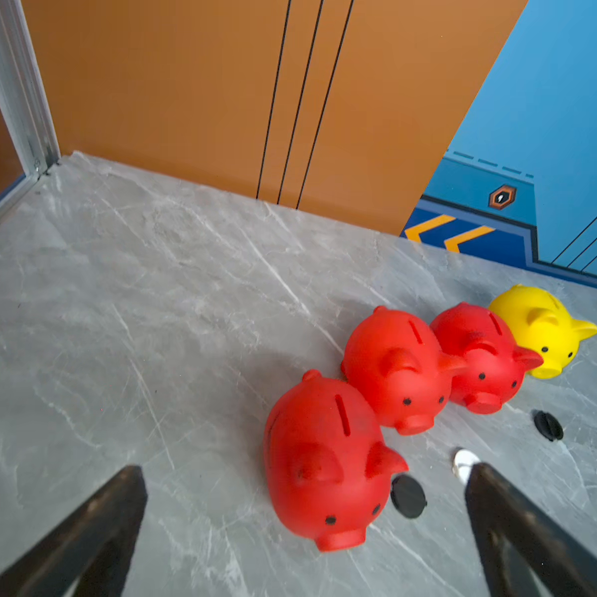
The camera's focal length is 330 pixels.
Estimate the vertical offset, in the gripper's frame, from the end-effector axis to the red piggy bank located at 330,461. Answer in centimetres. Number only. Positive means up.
-11.2
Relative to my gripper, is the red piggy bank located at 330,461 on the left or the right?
right
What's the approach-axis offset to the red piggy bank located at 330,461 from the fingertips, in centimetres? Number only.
9.4
